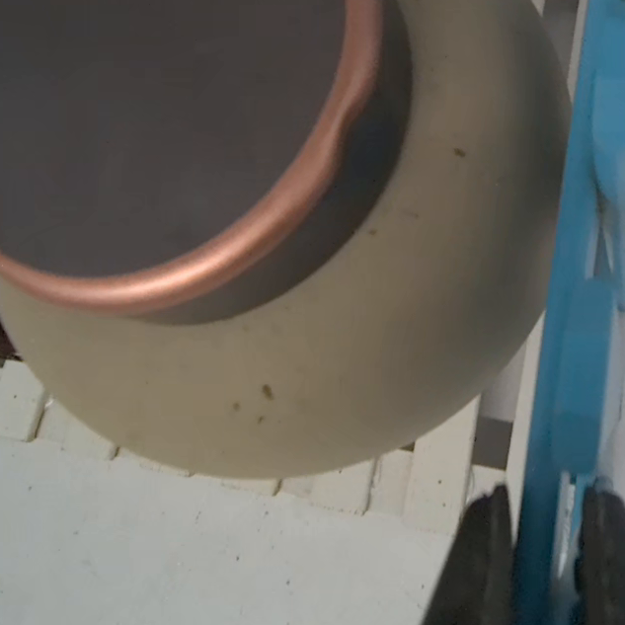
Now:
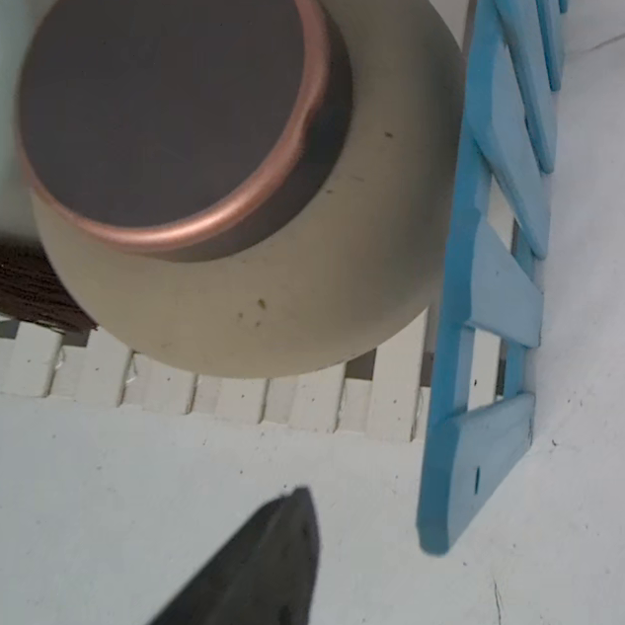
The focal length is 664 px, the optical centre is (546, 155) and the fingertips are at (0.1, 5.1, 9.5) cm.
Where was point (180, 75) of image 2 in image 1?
[167, 50]
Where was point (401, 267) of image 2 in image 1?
[465, 342]
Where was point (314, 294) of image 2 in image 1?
[342, 380]
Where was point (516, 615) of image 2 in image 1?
out of view
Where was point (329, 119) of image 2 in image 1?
[376, 126]
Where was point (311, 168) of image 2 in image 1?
[347, 196]
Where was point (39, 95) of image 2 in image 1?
out of view
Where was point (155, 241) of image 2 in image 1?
[112, 299]
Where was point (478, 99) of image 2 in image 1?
[600, 102]
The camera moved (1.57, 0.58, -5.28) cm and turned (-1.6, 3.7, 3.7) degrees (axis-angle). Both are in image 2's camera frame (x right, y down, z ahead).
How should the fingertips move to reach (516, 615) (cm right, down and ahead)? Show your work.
Same point in image 1: out of view, so can't triangulate
Depth: about 25.9 cm
Right of the camera: about -1.1 cm
Down from the camera: about 16.7 cm
Offset = (right, down, depth) - fingertips = (-1.1, 16.7, 25.9) - (0.1, 5.1, 9.5) = (-1.2, 11.6, 16.4) cm
Between the fingers? no
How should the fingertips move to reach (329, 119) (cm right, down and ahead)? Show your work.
Same point in image 1: (376, 126)
Lens distortion: small, but non-square pixels can throw off triangulation
Depth: about 15.6 cm
Right of the camera = (x - centre x) * depth / focal length = (329 - 546) * 15.6 / 664 = -5.1 cm
Down from the camera = (y - centre y) * depth / focal length = (119 - 155) * 15.6 / 664 = -0.8 cm
Offset = (right, down, depth) - fingertips = (-5.1, -0.8, 15.6) - (0.1, 5.1, 9.5) = (-5.2, -5.9, 6.1) cm
Between the fingers? no
